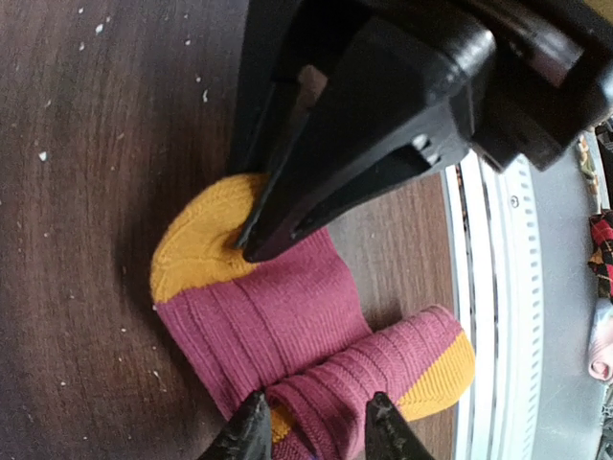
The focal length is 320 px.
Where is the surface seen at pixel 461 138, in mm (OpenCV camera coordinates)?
(39, -27, 78)

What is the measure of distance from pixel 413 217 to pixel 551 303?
0.657ft

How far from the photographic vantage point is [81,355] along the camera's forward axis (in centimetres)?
8.8

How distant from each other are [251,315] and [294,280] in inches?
0.88

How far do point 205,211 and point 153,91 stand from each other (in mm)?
69

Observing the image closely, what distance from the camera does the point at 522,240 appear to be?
0.721 feet

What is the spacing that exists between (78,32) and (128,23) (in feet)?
0.076

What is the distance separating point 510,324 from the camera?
0.204 metres

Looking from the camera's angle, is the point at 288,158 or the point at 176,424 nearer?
the point at 288,158

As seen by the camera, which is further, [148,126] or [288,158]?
[148,126]

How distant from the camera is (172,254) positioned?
0.275 ft

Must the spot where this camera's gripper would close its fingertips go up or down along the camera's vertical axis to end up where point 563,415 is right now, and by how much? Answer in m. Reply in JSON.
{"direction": "down", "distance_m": 0.156}

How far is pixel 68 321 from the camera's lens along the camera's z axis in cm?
8.7

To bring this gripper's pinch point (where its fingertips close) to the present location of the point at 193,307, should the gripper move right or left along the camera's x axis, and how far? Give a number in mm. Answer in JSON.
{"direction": "left", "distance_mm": 39}

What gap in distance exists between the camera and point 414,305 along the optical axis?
0.524 feet

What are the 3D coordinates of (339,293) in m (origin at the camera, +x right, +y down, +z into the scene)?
(0.010, 0.021, 0.127)

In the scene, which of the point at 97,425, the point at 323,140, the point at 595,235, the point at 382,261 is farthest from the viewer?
the point at 595,235

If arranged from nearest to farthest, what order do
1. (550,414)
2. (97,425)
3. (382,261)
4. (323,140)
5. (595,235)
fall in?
(323,140) < (97,425) < (382,261) < (550,414) < (595,235)

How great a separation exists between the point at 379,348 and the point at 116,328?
0.099 m

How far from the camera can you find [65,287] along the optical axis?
0.088 m

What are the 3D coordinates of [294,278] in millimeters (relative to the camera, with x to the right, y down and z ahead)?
(-8, 14, 120)

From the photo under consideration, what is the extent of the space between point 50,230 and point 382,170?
116 millimetres

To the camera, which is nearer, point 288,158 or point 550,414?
point 288,158

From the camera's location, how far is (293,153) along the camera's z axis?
0.071 meters

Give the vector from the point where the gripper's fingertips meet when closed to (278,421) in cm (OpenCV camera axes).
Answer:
(-1.3, 0.8, 0.3)

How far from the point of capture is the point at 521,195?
22.7cm

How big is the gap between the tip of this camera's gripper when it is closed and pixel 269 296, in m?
0.041
